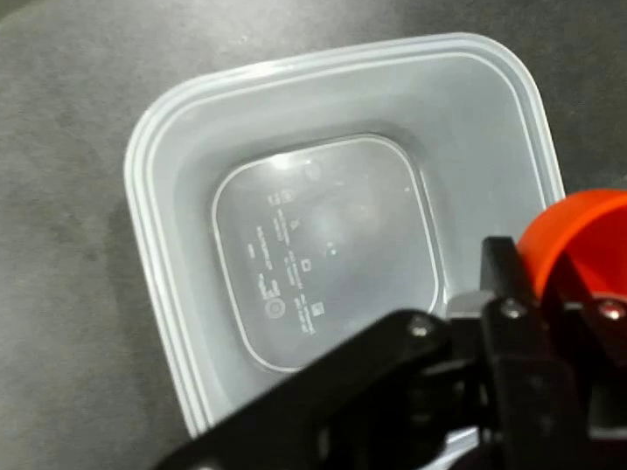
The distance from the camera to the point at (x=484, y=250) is 16.0 centimeters.
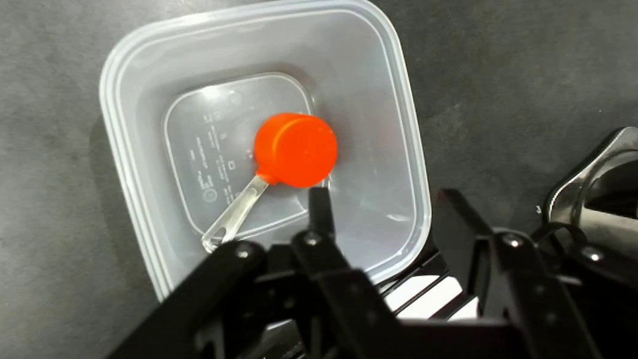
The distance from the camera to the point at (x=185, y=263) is 26.8 centimeters.
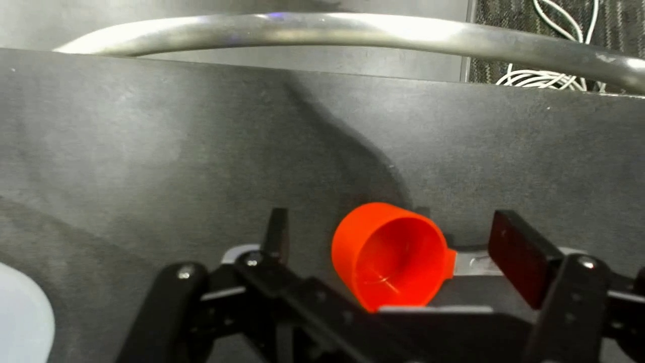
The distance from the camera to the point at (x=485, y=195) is 21.6 centimeters.
